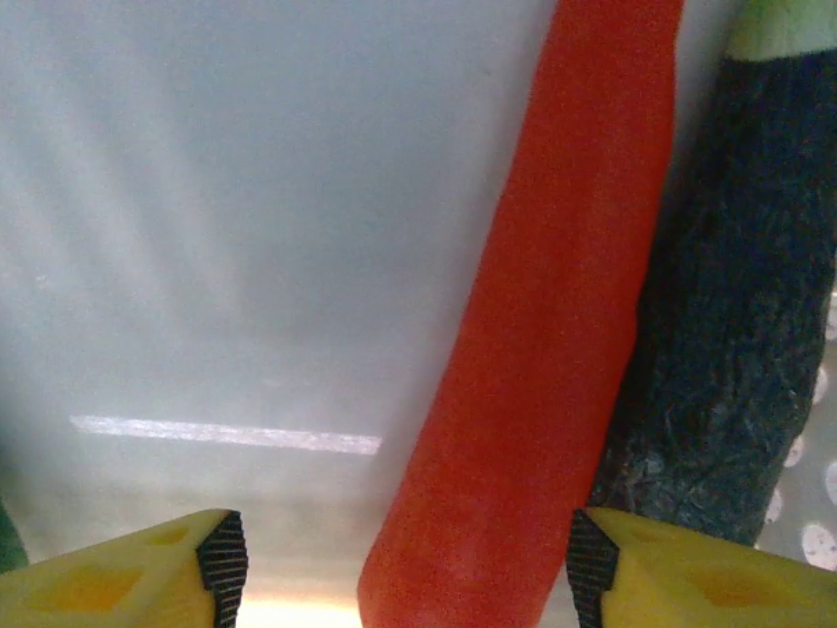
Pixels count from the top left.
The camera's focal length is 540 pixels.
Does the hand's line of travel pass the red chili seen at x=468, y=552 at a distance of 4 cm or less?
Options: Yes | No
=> Yes
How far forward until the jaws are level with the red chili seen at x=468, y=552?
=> 1.2 cm.
